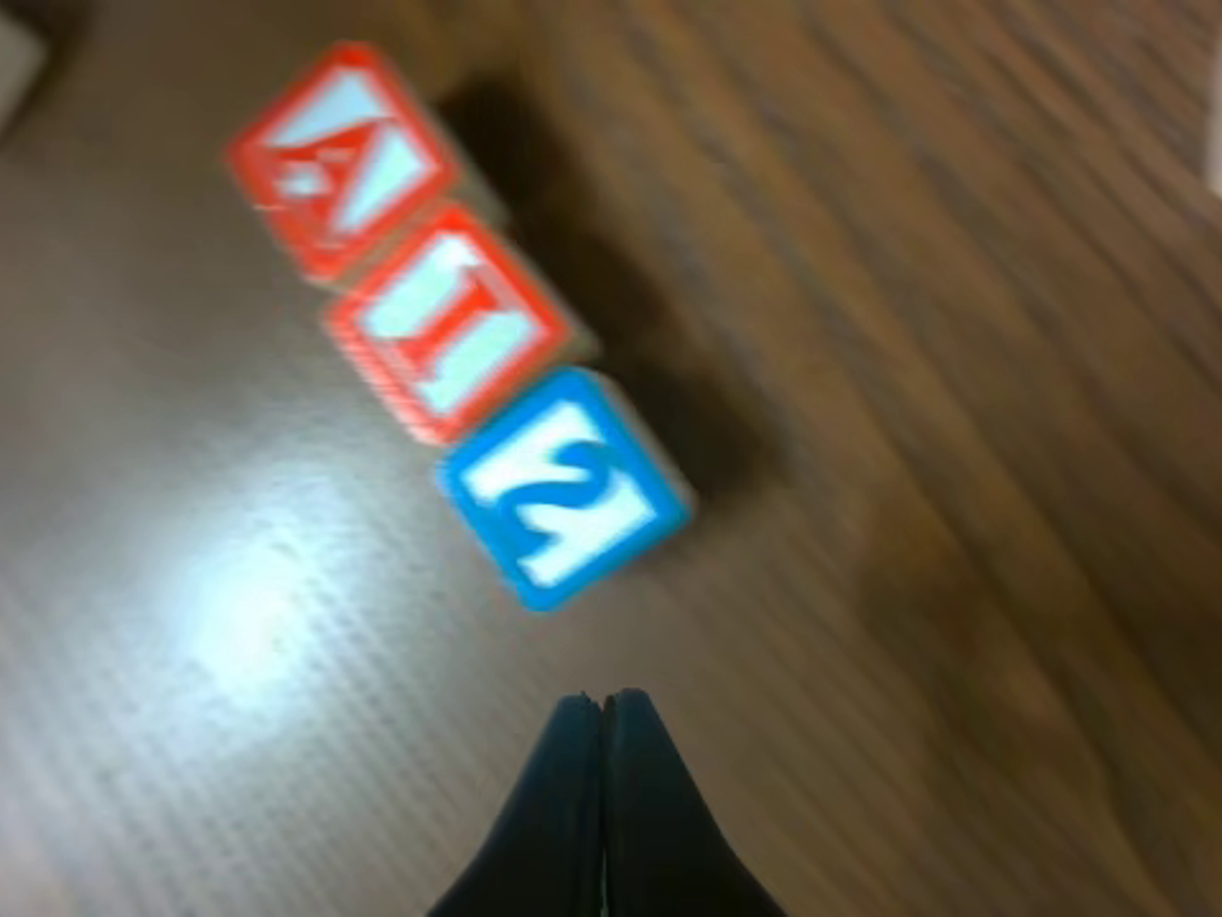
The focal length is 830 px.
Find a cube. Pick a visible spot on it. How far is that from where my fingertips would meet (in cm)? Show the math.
Where the fingertips would meet: at (589, 758), depth: about 9.5 cm
Cube: at (561, 482), depth: about 12.9 cm
Ahead = object depth - fingertip depth = 12.9 - 9.5 = 3.4 cm
Right of the fingertips: about -0.4 cm
Down from the fingertips: about -3.0 cm
Straight-line distance = sqrt(ahead^2 + right^2 + down^2) = sqrt(3.4^2 + (-0.4)^2 + (-3.0)^2) = 4.6 cm
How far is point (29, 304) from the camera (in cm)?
18.0
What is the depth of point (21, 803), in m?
0.184
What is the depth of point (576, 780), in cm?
7.3
